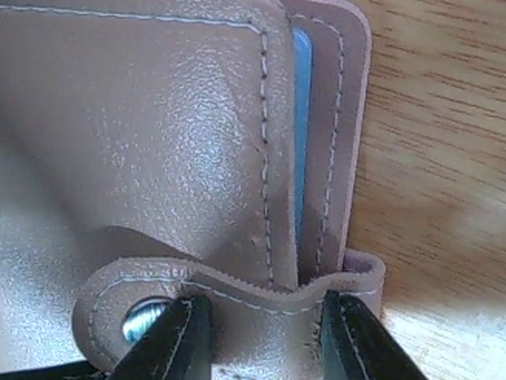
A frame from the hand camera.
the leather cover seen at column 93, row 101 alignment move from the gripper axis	0.024 meters to the left, 0.037 meters up
